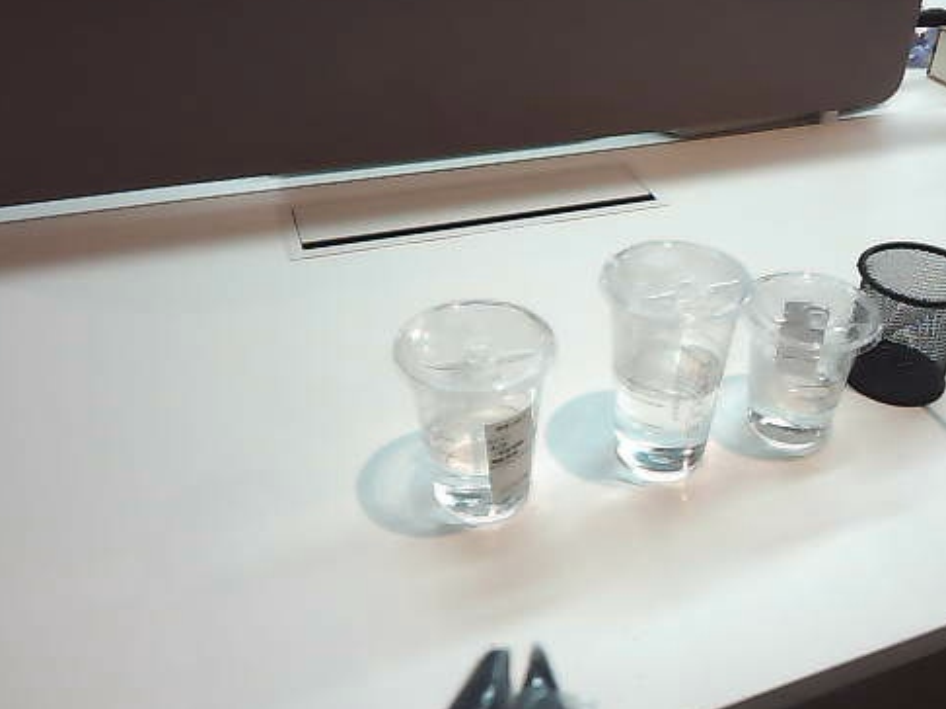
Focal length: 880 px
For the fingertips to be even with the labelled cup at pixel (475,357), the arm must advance 38 cm.
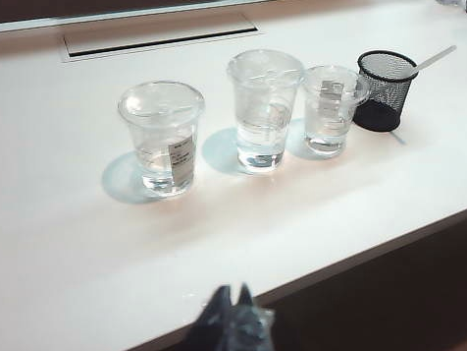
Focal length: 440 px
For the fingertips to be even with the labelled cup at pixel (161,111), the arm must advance 38 cm.
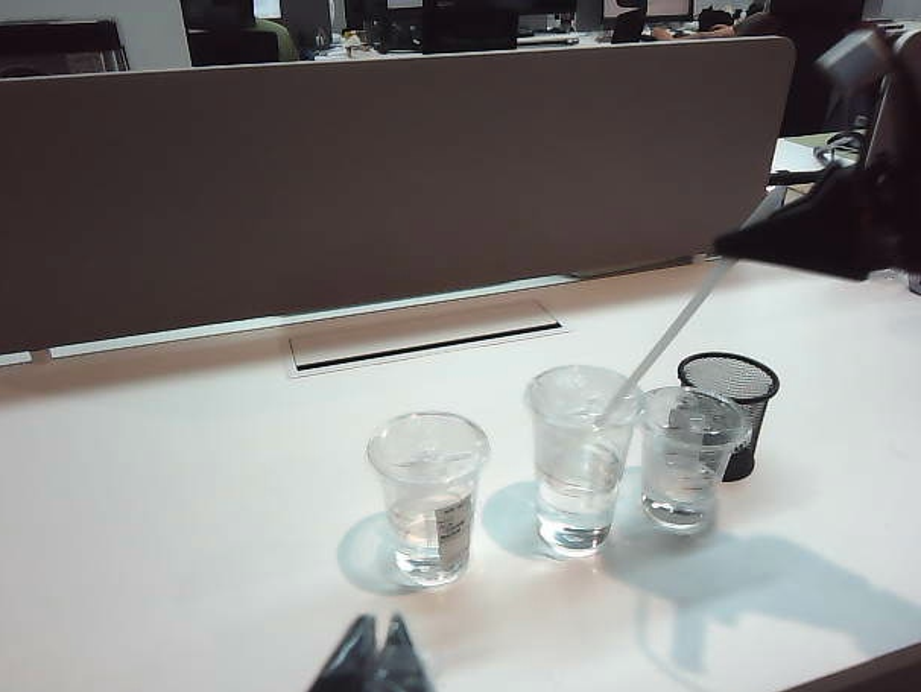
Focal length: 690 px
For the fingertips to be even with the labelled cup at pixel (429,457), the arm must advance 36 cm.
